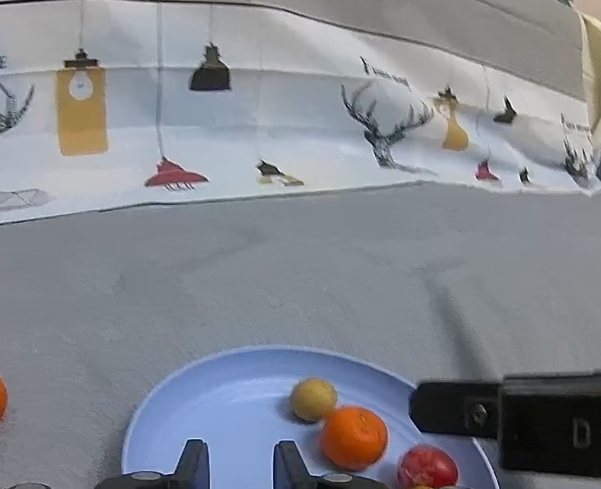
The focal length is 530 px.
<question>What's the depth to pixel column 95, row 65?</question>
<answer>roughly 0.586 metres</answer>
<question>Is pixel column 161, row 180 nearer to the camera than pixel column 520, row 214, or the other way round?</question>
<answer>pixel column 161, row 180</answer>
<question>What is the depth value of pixel column 161, row 415?</question>
<answer>roughly 0.266 metres</answer>
<question>Am I right that pixel column 554, row 324 is closer to the camera than pixel column 592, row 448, or not? Answer yes or no.</question>
<answer>no</answer>
<question>How far is pixel column 467, row 240 from where the picture was taken?</question>
<answer>roughly 0.647 metres</answer>
<question>How far would I have to move to get from pixel column 161, row 415 to pixel column 161, row 180 in a straight line?</question>
<answer>roughly 0.400 metres</answer>
